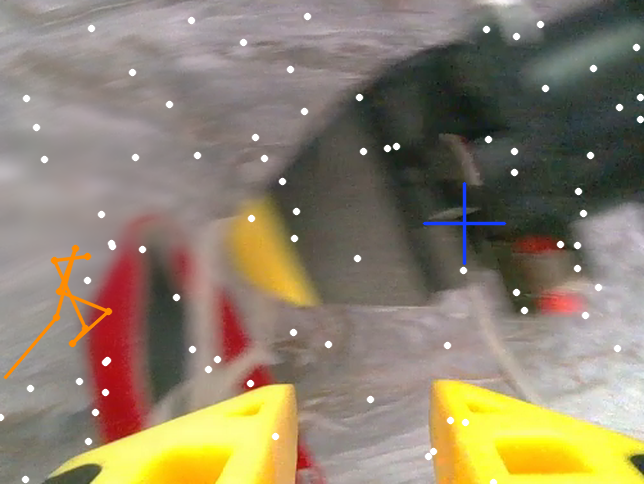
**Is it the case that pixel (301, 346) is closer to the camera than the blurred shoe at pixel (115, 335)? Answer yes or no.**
No

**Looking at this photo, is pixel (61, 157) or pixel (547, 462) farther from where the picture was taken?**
Pixel (61, 157)

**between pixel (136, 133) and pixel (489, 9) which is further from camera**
Pixel (136, 133)

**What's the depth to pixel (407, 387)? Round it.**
About 27 centimeters

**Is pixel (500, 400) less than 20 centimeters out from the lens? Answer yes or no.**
Yes

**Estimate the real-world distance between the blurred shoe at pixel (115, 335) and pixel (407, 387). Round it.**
About 15 centimeters

